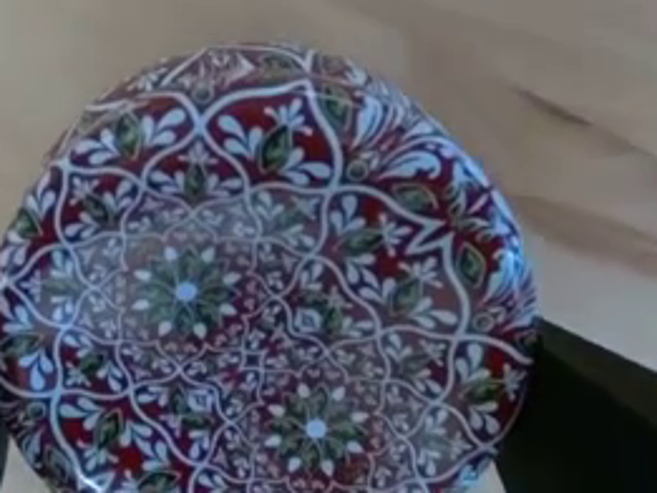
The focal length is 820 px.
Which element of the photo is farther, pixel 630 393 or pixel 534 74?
pixel 534 74

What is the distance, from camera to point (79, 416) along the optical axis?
8.9 centimetres

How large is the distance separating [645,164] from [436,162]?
0.191 feet

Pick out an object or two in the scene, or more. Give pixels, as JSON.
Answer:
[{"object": "patterned glass ball", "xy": [263, 308]}]

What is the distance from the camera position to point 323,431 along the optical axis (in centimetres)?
9.4

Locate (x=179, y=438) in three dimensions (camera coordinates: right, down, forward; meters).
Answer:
(-0.017, 0.022, 0.092)

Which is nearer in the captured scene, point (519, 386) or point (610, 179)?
point (519, 386)

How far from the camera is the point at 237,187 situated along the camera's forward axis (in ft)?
0.28

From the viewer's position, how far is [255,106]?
3.28 inches

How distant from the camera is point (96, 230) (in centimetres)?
8.4

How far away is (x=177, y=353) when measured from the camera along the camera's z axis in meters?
0.09

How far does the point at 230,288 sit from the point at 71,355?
1.9 centimetres

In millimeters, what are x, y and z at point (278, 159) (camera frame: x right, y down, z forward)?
(-5, -9, 85)

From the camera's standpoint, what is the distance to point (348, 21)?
0.12 meters

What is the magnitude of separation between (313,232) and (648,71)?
0.07 meters

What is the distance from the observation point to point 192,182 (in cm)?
8.4
